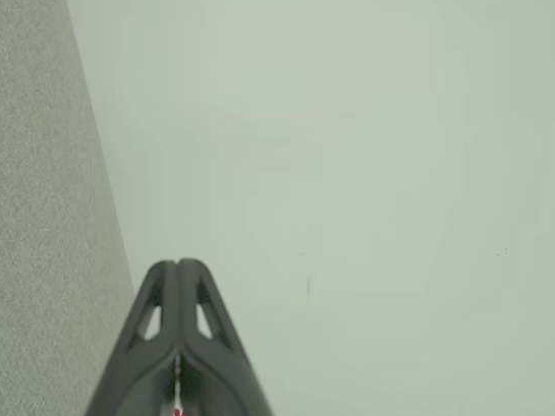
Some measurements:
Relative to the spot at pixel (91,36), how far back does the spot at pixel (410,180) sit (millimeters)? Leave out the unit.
125

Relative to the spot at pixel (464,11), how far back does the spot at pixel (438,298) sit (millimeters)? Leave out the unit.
196

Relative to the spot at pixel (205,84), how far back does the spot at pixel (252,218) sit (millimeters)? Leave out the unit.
93

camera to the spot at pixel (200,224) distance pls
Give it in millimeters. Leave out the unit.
662

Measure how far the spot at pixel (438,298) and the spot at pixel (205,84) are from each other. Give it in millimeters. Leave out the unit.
443

